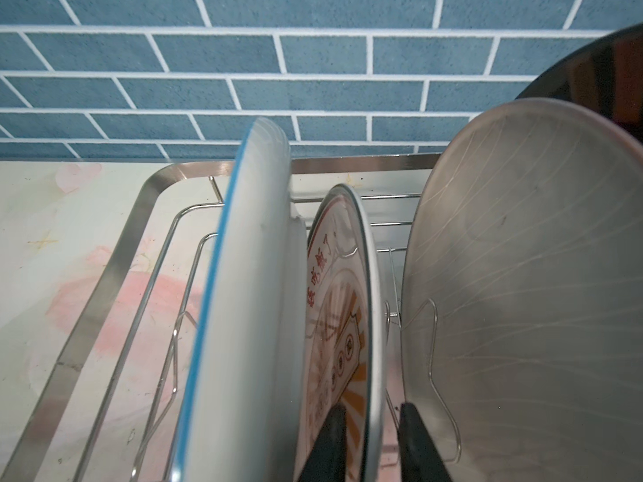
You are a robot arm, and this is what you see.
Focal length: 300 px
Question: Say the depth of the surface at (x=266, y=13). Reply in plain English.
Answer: That's 29.7 centimetres.

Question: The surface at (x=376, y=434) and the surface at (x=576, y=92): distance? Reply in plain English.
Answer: Close to 14.2 centimetres.

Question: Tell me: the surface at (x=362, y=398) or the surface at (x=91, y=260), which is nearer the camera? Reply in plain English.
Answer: The surface at (x=362, y=398) is nearer.

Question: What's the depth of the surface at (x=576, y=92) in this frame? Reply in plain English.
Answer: About 10.9 centimetres.

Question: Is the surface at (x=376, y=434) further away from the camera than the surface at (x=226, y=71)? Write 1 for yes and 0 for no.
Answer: 0

